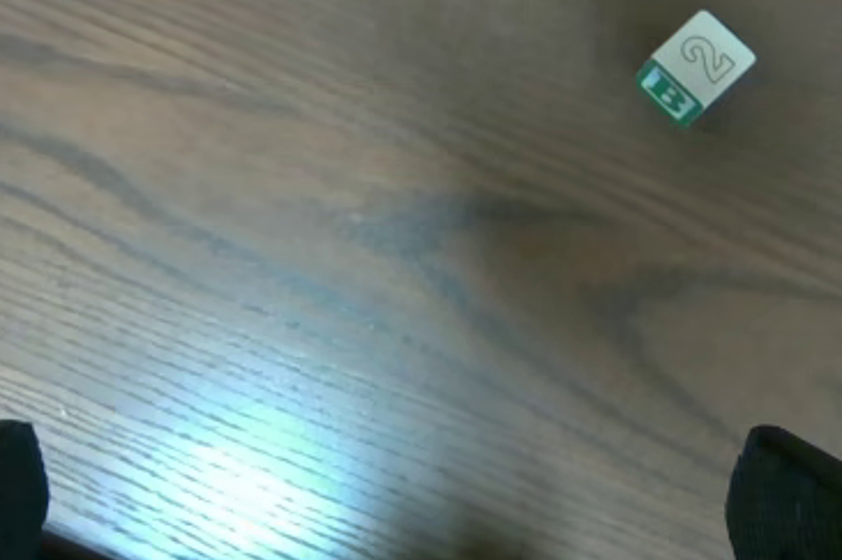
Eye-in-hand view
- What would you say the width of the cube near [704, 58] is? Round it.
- Approximately 4 cm.
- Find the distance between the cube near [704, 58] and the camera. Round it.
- Approximately 30 cm.
